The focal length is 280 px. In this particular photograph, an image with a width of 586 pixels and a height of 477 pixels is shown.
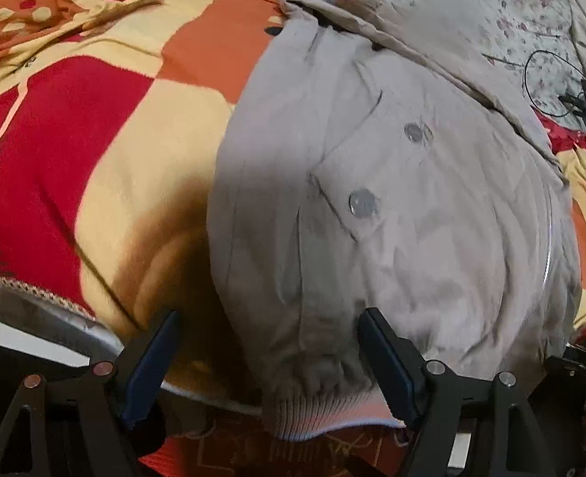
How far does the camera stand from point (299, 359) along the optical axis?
0.11 m

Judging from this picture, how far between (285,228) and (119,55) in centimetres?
18.1

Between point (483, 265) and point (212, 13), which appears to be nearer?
point (483, 265)

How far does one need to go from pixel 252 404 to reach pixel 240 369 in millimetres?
39

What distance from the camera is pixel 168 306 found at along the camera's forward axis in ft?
0.36

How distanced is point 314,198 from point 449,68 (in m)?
0.25

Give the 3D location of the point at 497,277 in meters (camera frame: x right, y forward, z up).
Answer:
(0.132, 0.140, -0.025)

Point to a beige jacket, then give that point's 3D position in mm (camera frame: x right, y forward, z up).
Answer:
[395, 196], at (58, 146, 23)

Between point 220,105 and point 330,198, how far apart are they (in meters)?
0.09

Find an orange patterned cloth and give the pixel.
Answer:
[292, 456]

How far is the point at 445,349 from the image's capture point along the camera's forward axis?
0.13m

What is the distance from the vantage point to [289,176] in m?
0.13

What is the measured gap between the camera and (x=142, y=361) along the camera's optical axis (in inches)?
2.80

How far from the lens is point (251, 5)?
246 mm

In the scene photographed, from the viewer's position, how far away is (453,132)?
172 millimetres

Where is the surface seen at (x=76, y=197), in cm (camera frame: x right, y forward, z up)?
(-10.4, 10.3, 2.0)

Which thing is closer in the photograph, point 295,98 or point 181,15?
point 295,98

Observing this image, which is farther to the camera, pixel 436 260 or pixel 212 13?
pixel 212 13

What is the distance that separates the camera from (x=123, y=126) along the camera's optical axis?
12.6cm
